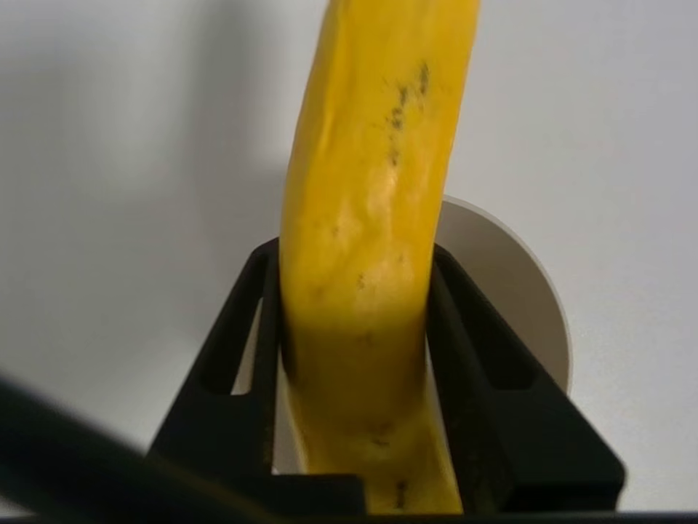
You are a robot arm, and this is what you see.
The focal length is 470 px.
Operator: Check whether pixel (218, 164) lies at a greater depth than the banana at pixel (368, 190). (Y/N)
Robot: Y
Operator: For this image, determine the depth of pixel (678, 71). In centimeters, please. Number only.
Robot: 23.7
Operator: Which has the larger depth value, pixel (310, 227) or pixel (183, 257)?
Robot: pixel (183, 257)
Operator: Report the point-to-point distance between the banana at pixel (368, 190) and pixel (373, 277). In centimeters, please. Number only.
Robot: 1.7
Operator: how about pixel (373, 277), is it farther than 4 centimeters from the camera
(Y/N)
Robot: Y
Operator: From where this photo was taken, how far away is pixel (640, 504)? In centimeters, please. Number only.
Robot: 22.6
Operator: distance camera pixel (373, 347)
In centimeters, please. Number only.
Robot: 9.6
Operator: distance pixel (183, 257) and pixel (678, 71)
In centimeters, please. Number only.
Robot: 25.1
